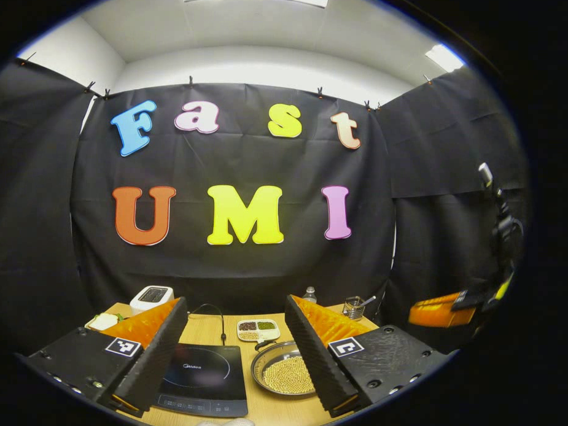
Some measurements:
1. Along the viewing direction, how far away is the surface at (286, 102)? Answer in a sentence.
The camera is 91.9 cm from the surface at (286, 102).
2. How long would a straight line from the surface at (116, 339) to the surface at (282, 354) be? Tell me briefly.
roughly 60.4 cm
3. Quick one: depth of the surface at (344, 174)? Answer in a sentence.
It's 97.2 cm away.
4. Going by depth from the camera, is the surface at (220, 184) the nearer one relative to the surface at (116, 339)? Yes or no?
no
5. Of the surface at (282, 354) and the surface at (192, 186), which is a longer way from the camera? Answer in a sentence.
The more distant is the surface at (192, 186).
